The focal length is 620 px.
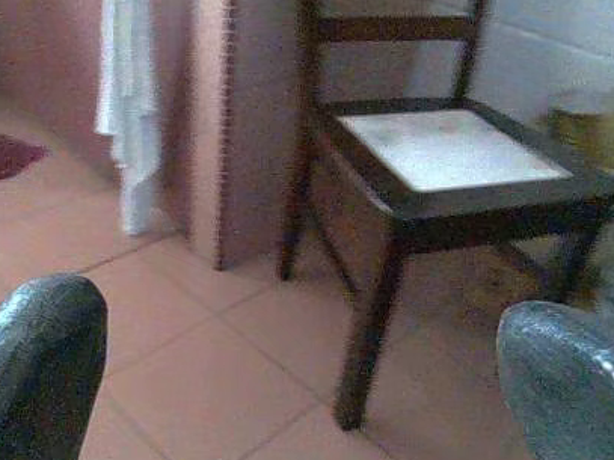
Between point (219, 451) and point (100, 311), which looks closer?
point (100, 311)

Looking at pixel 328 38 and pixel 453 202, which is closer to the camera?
pixel 453 202

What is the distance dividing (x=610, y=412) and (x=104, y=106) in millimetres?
1218

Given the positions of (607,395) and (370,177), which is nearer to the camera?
(607,395)

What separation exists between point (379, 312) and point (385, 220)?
0.473 ft

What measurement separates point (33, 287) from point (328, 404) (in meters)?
0.984

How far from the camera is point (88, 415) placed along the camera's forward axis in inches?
3.64

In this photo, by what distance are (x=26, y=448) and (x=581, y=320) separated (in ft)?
0.246

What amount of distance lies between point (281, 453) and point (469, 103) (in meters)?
0.691

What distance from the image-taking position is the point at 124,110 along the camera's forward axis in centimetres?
117.2

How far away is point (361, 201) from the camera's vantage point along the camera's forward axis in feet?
2.809

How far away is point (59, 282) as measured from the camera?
0.087 m

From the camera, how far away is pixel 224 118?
1104 millimetres

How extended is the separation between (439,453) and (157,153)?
77.4cm

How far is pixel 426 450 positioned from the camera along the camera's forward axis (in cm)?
97.6

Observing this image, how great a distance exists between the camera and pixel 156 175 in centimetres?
131.9

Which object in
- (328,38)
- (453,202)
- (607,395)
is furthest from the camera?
(328,38)

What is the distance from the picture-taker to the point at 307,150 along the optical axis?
3.615ft

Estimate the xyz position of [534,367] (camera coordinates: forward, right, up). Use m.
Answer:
(0.090, 0.033, -0.020)

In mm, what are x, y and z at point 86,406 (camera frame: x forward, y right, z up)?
(89, -33, -27)

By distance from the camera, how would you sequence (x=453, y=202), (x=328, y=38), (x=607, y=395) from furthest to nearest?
(x=328, y=38) → (x=453, y=202) → (x=607, y=395)

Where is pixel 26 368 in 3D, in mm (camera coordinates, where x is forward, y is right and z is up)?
(68, -33, -16)

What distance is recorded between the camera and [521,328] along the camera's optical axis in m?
0.096
